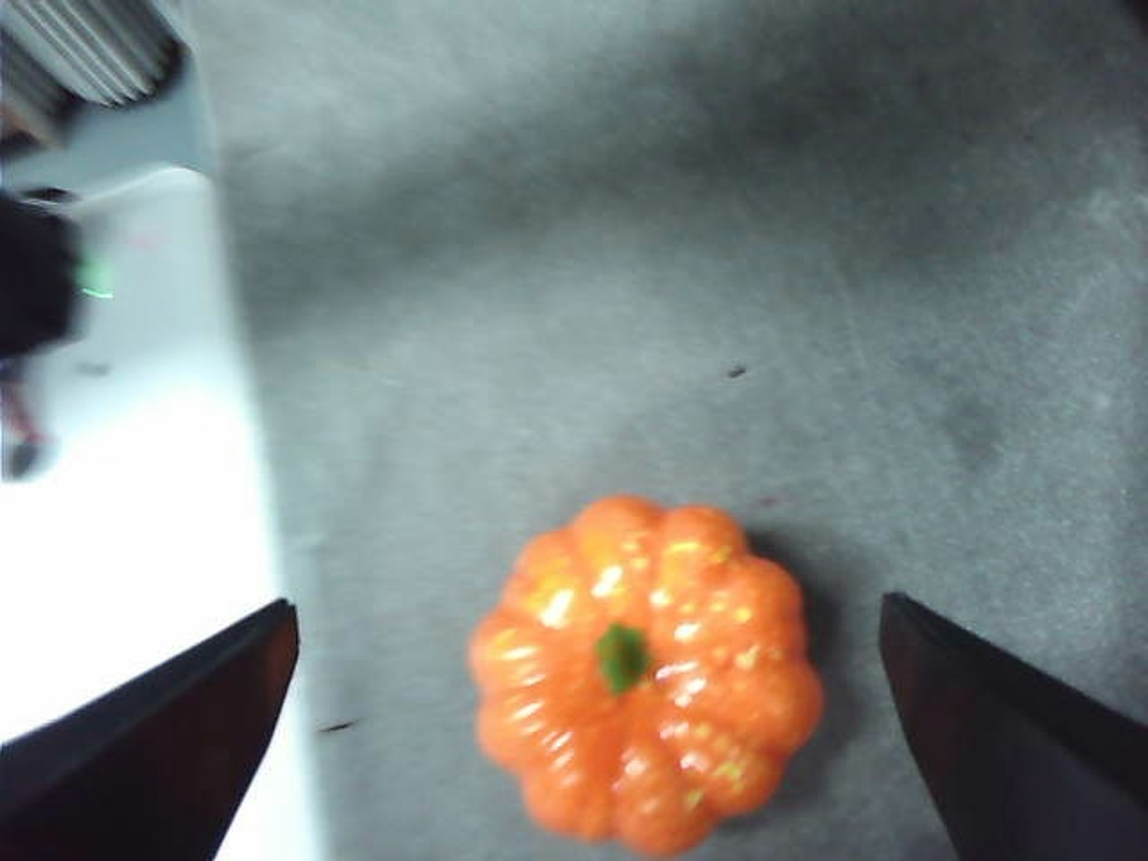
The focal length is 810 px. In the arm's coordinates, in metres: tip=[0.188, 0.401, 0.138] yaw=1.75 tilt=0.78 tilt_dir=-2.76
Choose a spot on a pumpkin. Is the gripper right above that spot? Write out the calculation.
Pumpkin: at (643, 675)
Where the gripper would land: (644, 665)
Offset right in the image ~ 0.000 m
Offset up in the image ~ -0.002 m
Image right, in the arm's axes = (cos(yaw), sin(yaw)) = (cos(1.75), sin(1.75)) = (-0.178, 0.984)
Image up, in the arm's axes = (-sin(yaw), cos(yaw)) = (-0.984, -0.178)
Move = offset right * image right + offset up * image up = 0.000 * (-0.178, 0.984) + (-0.002) * (-0.984, -0.178) = (0.002, 0.000) m
New position = tip + move = (0.188, 0.401) + (0.002, 0.000) = (0.190, 0.401) m
Distance to move = sqrt(0.002**2 + 0.000**2) = 0.002 m
Lined up (within 0.02 m)? 0.002 < 0.02, so yes
